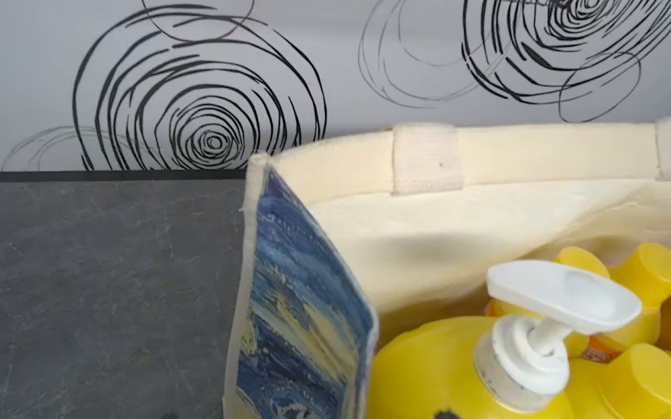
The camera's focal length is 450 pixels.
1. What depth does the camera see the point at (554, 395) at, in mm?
204 mm.
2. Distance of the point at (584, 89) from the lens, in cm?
67.0 cm.
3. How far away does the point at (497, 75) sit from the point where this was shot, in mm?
620 mm.
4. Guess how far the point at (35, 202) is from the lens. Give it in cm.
48.3 cm.
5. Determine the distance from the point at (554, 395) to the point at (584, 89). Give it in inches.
23.2 in.
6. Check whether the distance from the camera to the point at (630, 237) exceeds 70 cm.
No.
